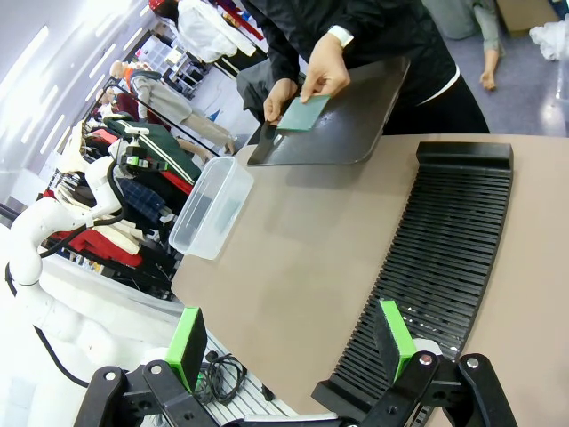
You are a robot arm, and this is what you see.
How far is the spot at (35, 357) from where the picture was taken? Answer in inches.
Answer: Roughly 53.5 inches from the viewpoint.
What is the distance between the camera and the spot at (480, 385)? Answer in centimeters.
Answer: The camera is 7.8 centimeters from the spot at (480, 385).
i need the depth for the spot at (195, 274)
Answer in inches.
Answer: Close to 40.0 inches.
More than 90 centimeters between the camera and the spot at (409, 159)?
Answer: no
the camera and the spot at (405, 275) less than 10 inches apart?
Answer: no
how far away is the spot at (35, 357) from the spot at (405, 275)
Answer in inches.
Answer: About 79.9 inches.
